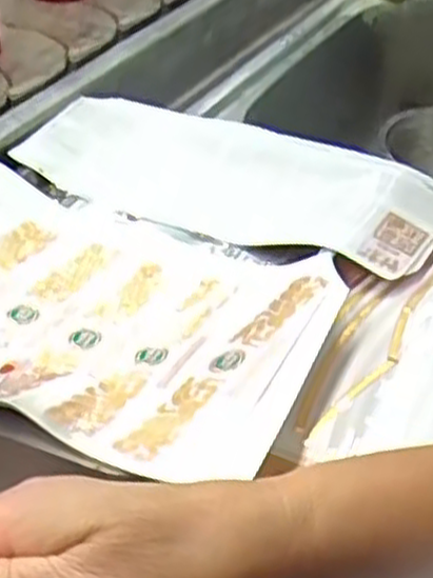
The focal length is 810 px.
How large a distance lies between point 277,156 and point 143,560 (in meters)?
0.48

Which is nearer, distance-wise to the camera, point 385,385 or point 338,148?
point 385,385

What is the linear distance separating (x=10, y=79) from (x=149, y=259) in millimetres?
286

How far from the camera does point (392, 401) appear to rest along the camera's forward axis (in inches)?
18.02

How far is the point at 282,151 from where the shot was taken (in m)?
0.67

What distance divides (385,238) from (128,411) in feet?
0.74

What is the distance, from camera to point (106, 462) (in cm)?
40.7

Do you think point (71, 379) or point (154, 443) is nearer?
point (154, 443)

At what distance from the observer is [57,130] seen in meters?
0.70

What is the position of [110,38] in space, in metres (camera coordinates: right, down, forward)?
(-0.096, -0.229, 0.829)

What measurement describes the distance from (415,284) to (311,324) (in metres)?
0.10

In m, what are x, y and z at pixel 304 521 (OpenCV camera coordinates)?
(0.027, 0.071, 0.238)

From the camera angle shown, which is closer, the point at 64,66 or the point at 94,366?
the point at 94,366

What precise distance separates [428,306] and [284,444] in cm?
15.0

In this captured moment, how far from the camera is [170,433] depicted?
16.55 inches

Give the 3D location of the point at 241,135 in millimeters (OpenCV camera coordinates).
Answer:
(22, -120, 681)

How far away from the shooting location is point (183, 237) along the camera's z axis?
0.60m

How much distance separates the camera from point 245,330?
48.3cm

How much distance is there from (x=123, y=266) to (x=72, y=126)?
182mm

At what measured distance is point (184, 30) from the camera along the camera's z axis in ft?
2.85

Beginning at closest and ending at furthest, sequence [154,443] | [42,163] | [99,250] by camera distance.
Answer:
[154,443] → [99,250] → [42,163]

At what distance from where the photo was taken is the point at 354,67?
0.87 metres

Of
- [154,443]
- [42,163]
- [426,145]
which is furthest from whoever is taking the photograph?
[426,145]
